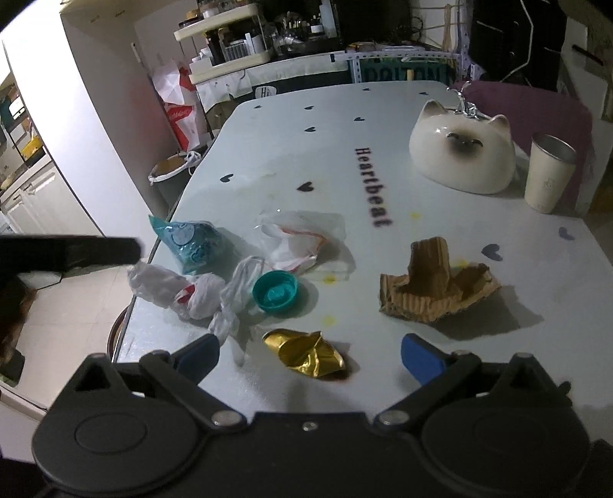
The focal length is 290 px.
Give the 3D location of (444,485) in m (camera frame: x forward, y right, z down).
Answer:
(0.035, 0.023, 0.038)

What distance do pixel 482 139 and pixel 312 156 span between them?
0.299 meters

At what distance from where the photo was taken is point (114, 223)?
4.119 feet

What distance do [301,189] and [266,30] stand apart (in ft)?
2.777

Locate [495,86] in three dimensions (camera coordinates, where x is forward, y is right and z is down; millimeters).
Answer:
(678, 623, -614)

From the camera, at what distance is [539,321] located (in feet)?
0.753

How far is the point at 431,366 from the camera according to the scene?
0.097 meters

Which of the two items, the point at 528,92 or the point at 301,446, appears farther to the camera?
the point at 528,92

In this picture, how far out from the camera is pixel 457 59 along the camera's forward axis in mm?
722

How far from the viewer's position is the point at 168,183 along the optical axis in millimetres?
1137

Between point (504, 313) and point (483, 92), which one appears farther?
point (483, 92)

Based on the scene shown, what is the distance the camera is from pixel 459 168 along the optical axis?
0.348 meters

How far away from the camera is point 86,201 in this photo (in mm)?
1121

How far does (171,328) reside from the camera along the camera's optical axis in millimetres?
307

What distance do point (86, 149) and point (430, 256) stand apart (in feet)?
4.593

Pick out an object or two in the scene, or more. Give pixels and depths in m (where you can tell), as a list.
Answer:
- blue wrapper (193,243): 0.315 m
- lined grey bin (172,174): 1.100 m
- crumpled white plastic bag (179,287): 0.291 m
- cream cup (548,172): 0.272 m
- white cat-shaped bowl (462,149): 0.330 m
- clear bag (301,238)

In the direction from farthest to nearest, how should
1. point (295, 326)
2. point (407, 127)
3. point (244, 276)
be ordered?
point (407, 127), point (244, 276), point (295, 326)

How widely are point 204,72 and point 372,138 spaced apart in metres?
0.791
